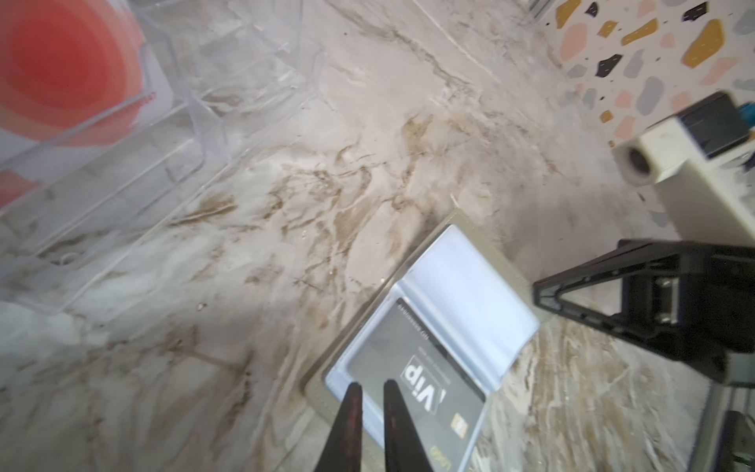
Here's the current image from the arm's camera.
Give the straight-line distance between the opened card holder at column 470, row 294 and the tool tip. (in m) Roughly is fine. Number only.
0.11
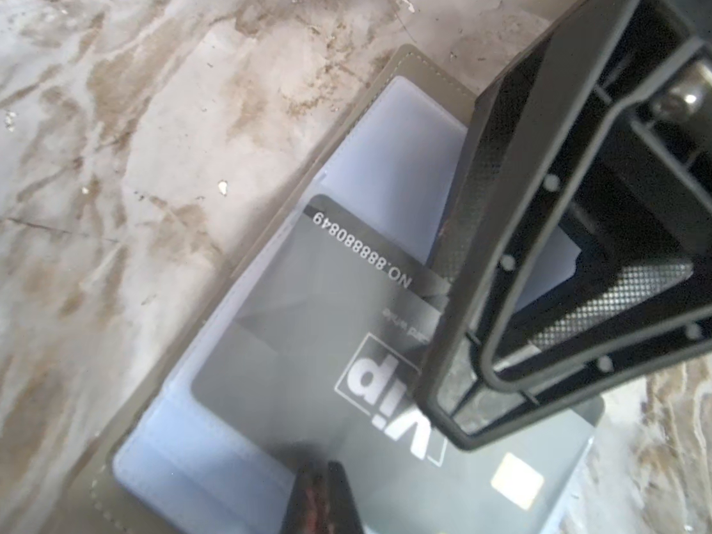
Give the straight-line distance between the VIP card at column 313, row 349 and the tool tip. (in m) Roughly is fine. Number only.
0.03
